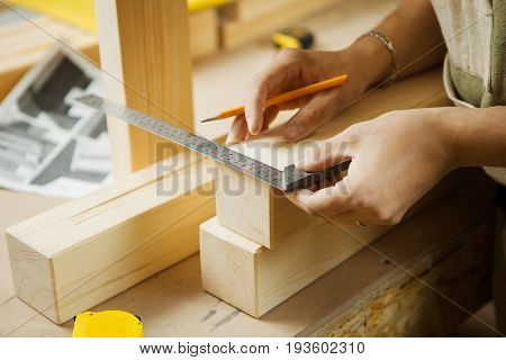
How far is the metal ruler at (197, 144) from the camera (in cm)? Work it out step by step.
Endpoints: (76, 99), (345, 170)
True size ≈ 25.0 cm
Size in pixels = √((345 − 76)² + (170 − 99)²) = 278 px
Focal length ≈ 1310 px
Distance from the camera = focal length × true size / size in pixels = 1310 × 25.0 / 278 = 117.8 cm
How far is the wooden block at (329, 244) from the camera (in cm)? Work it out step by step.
Endpoints: (199, 233), (485, 182)
True size ≈ 27.4 cm
Size in pixels = √((485 − 199)² + (233 − 182)²) = 291 px
Distance from the camera = focal length × true size / size in pixels = 1310 × 27.4 / 291 = 123.3 cm
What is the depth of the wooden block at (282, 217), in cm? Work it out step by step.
Endpoints: (220, 221), (440, 69)
True size ≈ 24.4 cm
Size in pixels = √((440 − 220)² + (221 − 69)²) = 267 px
Distance from the camera = focal length × true size / size in pixels = 1310 × 24.4 / 267 = 119.7 cm
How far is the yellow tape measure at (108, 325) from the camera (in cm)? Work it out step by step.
Endpoints: (73, 323), (142, 324)
True size ≈ 6.0 cm
Size in pixels = √((142 − 73)² + (324 − 323)²) = 69 px
Distance from the camera = focal length × true size / size in pixels = 1310 × 6.0 / 69 = 113.9 cm
